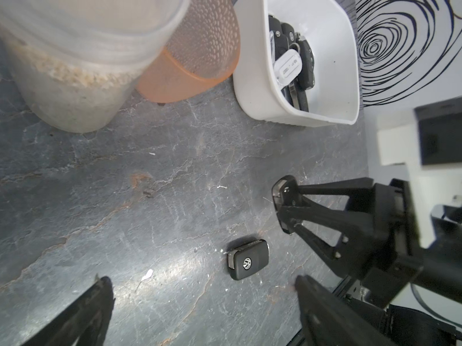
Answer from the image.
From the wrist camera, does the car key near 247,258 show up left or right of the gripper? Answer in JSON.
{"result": "right"}

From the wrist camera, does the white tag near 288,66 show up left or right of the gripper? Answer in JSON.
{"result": "right"}

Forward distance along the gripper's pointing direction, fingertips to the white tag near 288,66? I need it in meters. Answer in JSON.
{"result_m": 0.206}

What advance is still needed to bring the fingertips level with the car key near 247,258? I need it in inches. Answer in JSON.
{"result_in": 4.0}

